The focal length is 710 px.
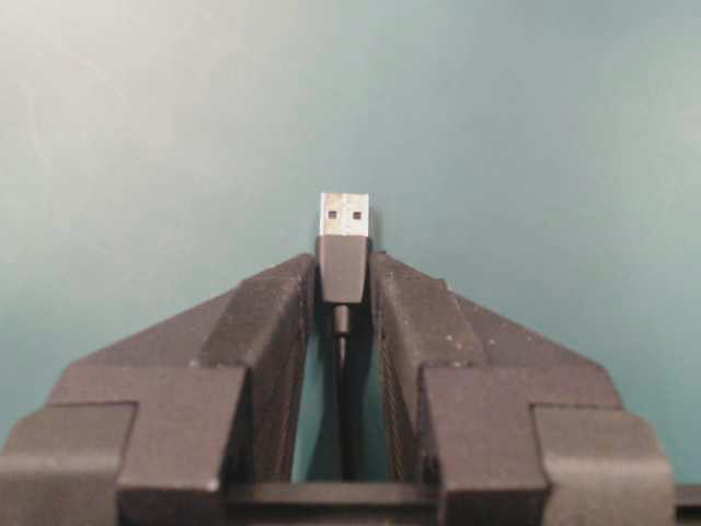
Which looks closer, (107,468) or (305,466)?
(107,468)

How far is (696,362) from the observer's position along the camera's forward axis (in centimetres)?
15.2

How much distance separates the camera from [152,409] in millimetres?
79

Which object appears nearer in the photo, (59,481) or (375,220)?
(59,481)

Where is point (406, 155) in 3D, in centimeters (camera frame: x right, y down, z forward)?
(1.5, -3.0, 18.0)

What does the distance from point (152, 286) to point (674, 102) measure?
0.136 m

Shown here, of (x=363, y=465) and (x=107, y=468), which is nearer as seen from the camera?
(x=107, y=468)

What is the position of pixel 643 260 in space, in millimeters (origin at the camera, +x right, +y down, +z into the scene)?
(68, -3, 162)

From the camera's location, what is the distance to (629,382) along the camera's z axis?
15.2cm

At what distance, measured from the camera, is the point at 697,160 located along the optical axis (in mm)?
170

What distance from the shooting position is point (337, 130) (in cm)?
18.1

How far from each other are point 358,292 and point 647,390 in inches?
2.60

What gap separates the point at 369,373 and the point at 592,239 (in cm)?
6.1

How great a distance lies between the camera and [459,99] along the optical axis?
0.184 meters

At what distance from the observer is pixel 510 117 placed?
18.2 centimetres

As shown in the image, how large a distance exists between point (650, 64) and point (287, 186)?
0.317 ft

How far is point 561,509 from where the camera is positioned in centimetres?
6.9
